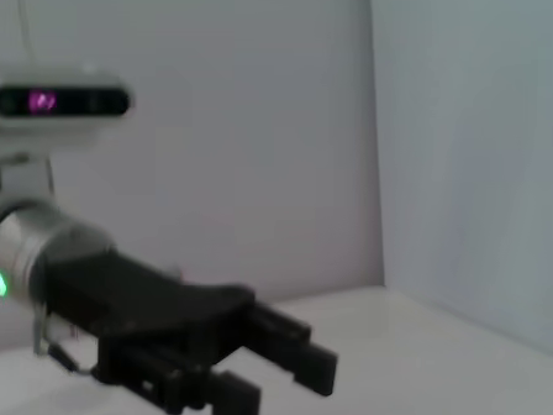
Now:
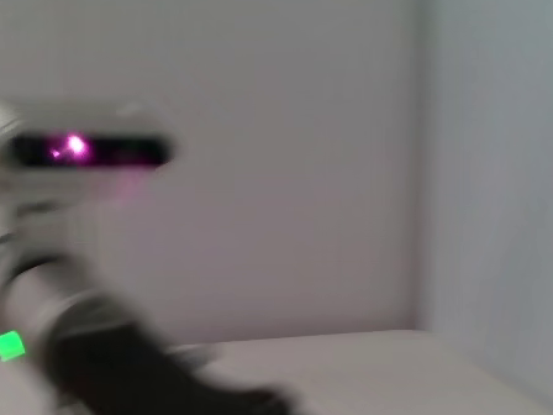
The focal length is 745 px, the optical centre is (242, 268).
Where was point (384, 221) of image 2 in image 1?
[334, 186]
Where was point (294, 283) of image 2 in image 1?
[256, 253]
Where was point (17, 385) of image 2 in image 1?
[3, 371]
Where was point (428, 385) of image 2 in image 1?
[390, 329]
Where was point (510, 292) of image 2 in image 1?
[455, 236]
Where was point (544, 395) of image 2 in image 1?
[496, 325]
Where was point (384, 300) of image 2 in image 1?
[342, 261]
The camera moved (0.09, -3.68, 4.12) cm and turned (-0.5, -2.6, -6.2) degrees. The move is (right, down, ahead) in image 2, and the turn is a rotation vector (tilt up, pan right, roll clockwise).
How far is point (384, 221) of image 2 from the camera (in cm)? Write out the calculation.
In image 1: (334, 186)
Lens distortion: small
With the camera's turn undone = (334, 186) rotated by (0.5, 2.6, 6.2) degrees = (377, 191)
Parallax in y = 191 - 221 = -30 px
Pixels from centre = 191 - 268 = -77 px
Depth = (focal length * move down - pixels from centre * move ahead) / parallax = (745 * (-3.68) - (-77) * 4.12) / (-30) = (-2741.6 - (-317.24)) / (-30) = -2424.36 / (-30) = 80.8 cm
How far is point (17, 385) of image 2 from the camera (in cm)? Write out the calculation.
In image 1: (3, 371)
Lens distortion: small
With the camera's turn undone = (3, 371) rotated by (0.5, 2.6, 6.2) degrees = (31, 339)
Parallax in y = 339 - 385 = -46 px
Pixels from centre = 339 - 268 = 71 px
Depth = (focal length * move down - pixels from centre * move ahead) / parallax = (745 * (-3.68) - 71 * 4.12) / (-46) = (-2741.6 - 292.52) / (-46) = -3034.12 / (-46) = 66.0 cm
